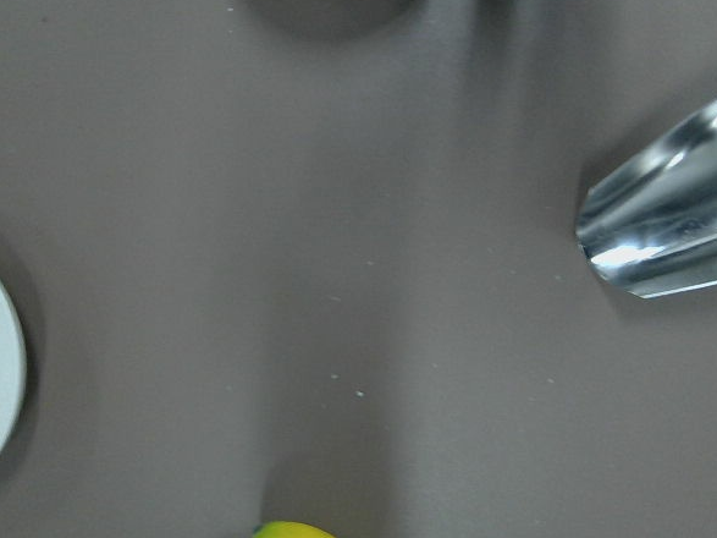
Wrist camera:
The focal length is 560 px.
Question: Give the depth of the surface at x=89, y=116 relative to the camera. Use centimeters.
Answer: It's about 37.9 centimeters away.

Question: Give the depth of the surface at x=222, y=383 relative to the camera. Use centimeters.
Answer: It's about 37.1 centimeters away.

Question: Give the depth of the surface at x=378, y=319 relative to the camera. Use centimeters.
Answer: It's about 35.8 centimeters away.

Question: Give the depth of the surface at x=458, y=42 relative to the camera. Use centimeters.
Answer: It's about 34.9 centimeters away.

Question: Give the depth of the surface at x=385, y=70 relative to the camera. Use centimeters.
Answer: It's about 35.5 centimeters away.

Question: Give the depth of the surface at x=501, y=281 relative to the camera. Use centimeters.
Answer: It's about 34.9 centimeters away.

